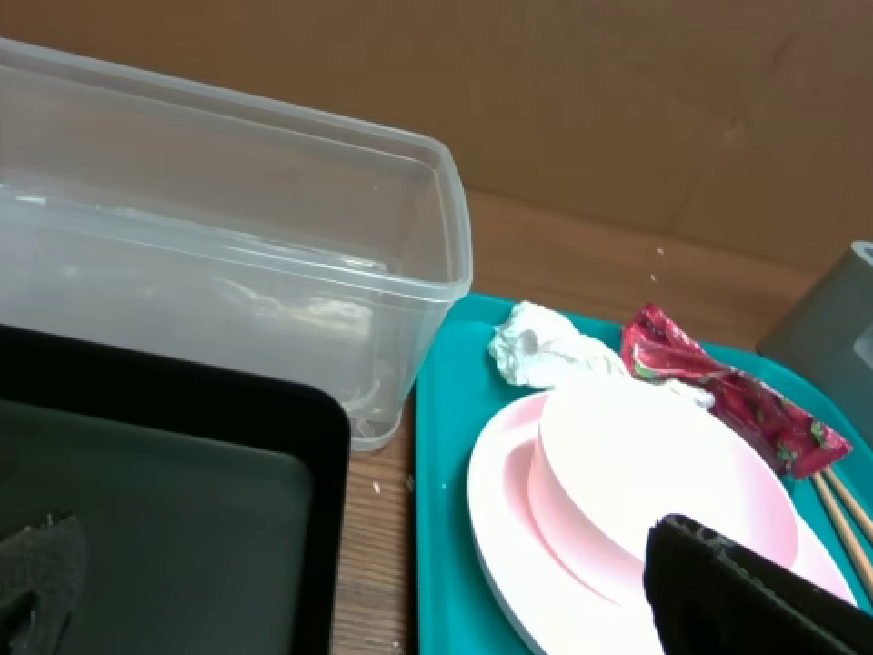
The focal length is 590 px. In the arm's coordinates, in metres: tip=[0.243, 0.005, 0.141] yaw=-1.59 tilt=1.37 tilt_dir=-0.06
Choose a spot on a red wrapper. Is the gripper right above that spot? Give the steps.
Red wrapper: pixel (799, 446)
Where the gripper would land: below the picture
Error right in the picture ≈ 0.272 m
Error up in the picture ≈ 0.166 m
Picture right, in the arm's axes = (cos(yaw), sin(yaw)) = (cos(-1.59), sin(-1.59)) = (-0.019, -1.000)
Picture up, in the arm's axes = (-sin(yaw), cos(yaw)) = (1.000, -0.019)
Move = error right × picture right + error up × picture up = 0.272 × (-0.019, -1.000) + 0.166 × (1.000, -0.019) = (0.161, -0.275) m
Target = tip + move = (0.243, 0.005) + (0.161, -0.275) = (0.404, -0.270) m
Distance to move = √(0.161² + (-0.275)²) = 0.319 m
Lined up (within 0.02 m)? 0.319 ≥ 0.02, so no
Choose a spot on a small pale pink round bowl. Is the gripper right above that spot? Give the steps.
Small pale pink round bowl: pixel (642, 461)
Where the gripper would land: below the picture
Error right in the picture ≈ 0.181 m
Error up in the picture ≈ 0.154 m
Picture right, in the arm's axes = (cos(yaw), sin(yaw)) = (cos(-1.59), sin(-1.59)) = (-0.019, -1.000)
Picture up, in the arm's axes = (-sin(yaw), cos(yaw)) = (1.000, -0.019)
Move = error right × picture right + error up × picture up = 0.181 × (-0.019, -1.000) + 0.154 × (1.000, -0.019) = (0.151, -0.184) m
Target = tip + move = (0.243, 0.005) + (0.151, -0.184) = (0.394, -0.179) m
Distance to move = √(0.151² + (-0.184)²) = 0.238 m
Lined up (within 0.02 m)? 0.238 ≥ 0.02, so no
